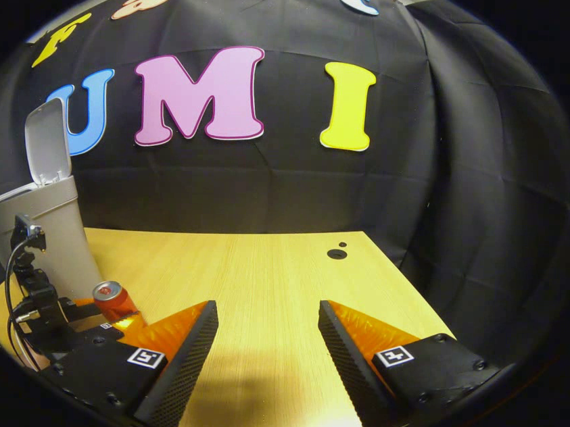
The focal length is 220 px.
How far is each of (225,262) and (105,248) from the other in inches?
16.36

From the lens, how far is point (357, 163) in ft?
2.032

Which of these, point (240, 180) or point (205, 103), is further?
point (240, 180)

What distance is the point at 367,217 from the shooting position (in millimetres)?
735

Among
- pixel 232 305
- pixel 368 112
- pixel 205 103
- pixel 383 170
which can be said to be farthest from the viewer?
pixel 383 170

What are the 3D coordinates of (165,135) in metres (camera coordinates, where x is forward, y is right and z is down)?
(0.475, -0.307, -0.237)

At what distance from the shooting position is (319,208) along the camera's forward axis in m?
0.679

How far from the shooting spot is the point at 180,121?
0.462 m

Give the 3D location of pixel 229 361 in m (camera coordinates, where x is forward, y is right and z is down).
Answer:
(0.252, -0.076, 0.260)

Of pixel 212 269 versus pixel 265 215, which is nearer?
pixel 212 269

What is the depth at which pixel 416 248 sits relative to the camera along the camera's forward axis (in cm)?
79.9

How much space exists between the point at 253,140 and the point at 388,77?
19.60 inches

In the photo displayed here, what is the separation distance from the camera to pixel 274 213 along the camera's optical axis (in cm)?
66.3

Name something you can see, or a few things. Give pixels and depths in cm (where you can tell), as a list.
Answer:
- worktop (257, 269): 51.5 cm
- bin (47, 230)

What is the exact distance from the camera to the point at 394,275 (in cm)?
50.8

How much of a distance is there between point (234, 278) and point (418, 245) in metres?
0.754

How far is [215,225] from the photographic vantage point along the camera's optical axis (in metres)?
0.663

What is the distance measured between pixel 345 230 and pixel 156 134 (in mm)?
694
